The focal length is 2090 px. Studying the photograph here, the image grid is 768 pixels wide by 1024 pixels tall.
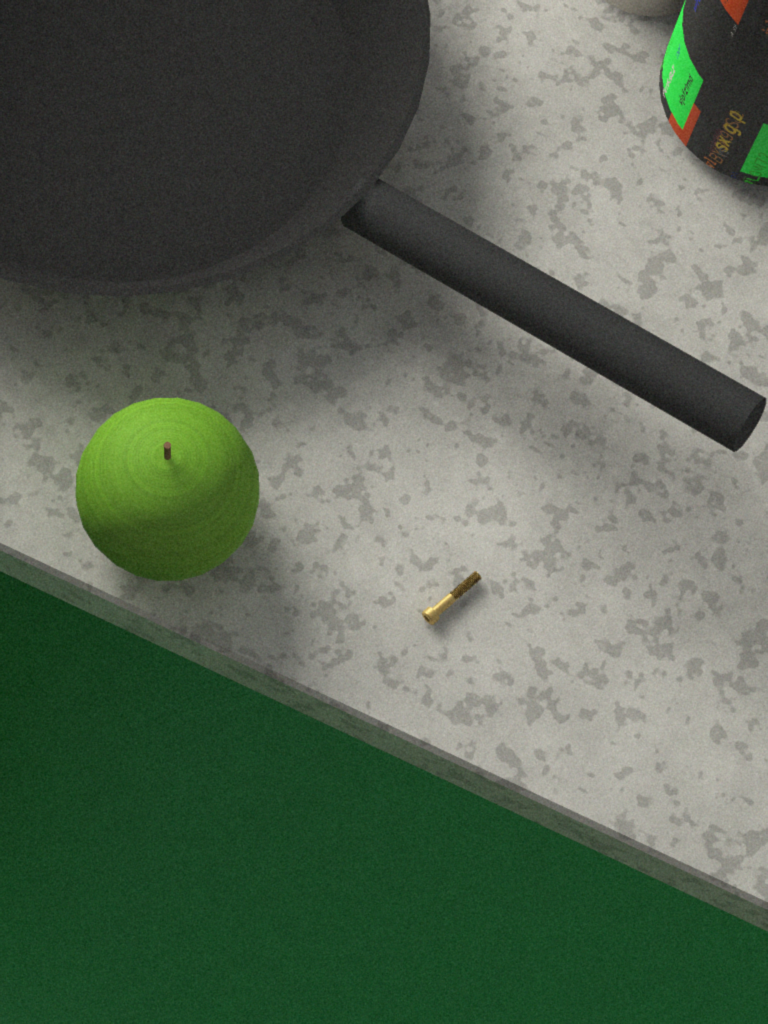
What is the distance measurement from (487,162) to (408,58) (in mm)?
56

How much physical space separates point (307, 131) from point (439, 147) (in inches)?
2.10

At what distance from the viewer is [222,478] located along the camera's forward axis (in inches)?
28.29

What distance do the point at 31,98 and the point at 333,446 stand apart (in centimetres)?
18.7

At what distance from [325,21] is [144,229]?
0.121 meters

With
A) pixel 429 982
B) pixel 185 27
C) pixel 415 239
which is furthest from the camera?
pixel 429 982

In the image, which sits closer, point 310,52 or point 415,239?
point 415,239

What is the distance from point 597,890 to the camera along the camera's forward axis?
160.7cm

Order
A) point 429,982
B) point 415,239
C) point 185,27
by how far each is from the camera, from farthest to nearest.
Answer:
point 429,982
point 185,27
point 415,239

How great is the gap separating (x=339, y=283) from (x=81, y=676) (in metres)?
0.876

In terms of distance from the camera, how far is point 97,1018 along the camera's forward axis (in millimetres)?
1539

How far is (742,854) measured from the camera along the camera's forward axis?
744 millimetres

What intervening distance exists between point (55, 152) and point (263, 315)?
105 millimetres

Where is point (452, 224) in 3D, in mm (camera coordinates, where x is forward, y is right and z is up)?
(769, 25, 106)

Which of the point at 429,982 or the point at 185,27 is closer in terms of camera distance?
the point at 185,27

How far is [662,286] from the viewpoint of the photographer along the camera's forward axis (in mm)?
824

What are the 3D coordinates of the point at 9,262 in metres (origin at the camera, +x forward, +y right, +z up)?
(0.784, -0.140, 0.094)

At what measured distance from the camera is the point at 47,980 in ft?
5.070

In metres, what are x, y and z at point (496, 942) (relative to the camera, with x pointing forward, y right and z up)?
(1.586, 0.085, -0.327)

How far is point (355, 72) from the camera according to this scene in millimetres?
840

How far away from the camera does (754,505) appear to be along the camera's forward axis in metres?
0.794

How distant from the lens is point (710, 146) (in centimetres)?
82.8

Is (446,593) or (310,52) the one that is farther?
(310,52)
